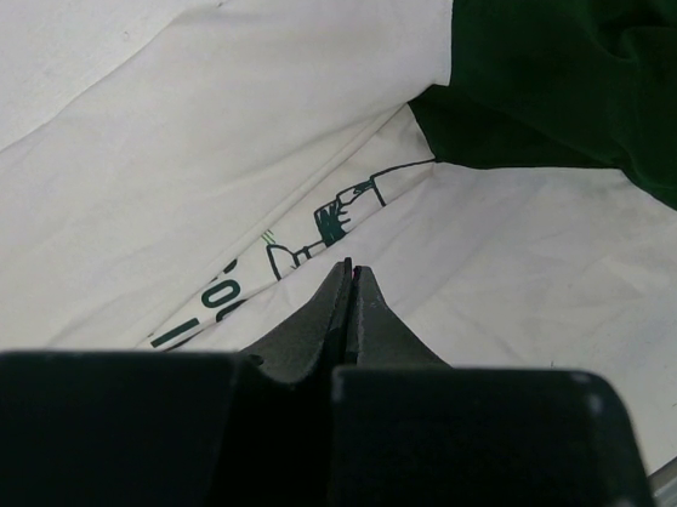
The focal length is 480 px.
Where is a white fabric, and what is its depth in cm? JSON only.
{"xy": [124, 203], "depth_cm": 24.7}
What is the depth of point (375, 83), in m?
0.224
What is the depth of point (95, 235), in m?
0.250
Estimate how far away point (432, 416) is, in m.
0.031
